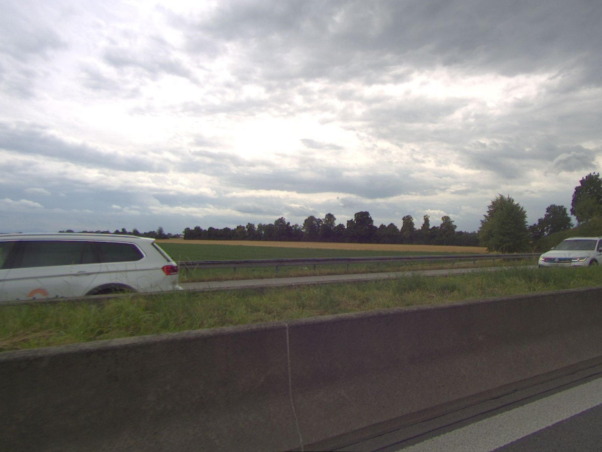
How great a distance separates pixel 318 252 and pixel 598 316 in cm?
450

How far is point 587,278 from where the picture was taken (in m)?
5.47

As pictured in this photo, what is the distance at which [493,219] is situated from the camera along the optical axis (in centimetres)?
4342

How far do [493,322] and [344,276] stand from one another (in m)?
2.11

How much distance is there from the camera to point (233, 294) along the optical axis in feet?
13.0

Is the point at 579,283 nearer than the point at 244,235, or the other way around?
the point at 579,283

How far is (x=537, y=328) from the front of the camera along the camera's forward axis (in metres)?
4.05

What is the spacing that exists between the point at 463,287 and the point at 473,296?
88 centimetres

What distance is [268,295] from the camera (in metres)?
4.00

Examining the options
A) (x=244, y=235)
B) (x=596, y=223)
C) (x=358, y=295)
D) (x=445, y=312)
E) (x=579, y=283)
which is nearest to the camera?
(x=445, y=312)

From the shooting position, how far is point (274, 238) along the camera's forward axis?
688cm

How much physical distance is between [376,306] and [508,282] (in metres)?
2.80

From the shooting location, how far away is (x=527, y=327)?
396cm

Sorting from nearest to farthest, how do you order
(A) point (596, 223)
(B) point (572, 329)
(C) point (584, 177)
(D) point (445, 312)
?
(D) point (445, 312) < (B) point (572, 329) < (A) point (596, 223) < (C) point (584, 177)

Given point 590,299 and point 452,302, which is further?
point 590,299

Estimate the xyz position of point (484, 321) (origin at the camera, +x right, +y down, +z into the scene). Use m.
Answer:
(1.87, 0.94, 3.68)

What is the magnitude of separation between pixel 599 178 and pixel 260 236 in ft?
229

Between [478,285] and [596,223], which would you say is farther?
[596,223]

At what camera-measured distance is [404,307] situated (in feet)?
10.6

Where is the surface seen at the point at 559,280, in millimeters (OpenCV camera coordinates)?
(3880, 784, 5362)

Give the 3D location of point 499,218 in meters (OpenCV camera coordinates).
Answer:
(23.62, -0.86, 42.98)

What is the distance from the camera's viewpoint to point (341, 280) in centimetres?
515

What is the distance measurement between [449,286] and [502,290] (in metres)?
0.67
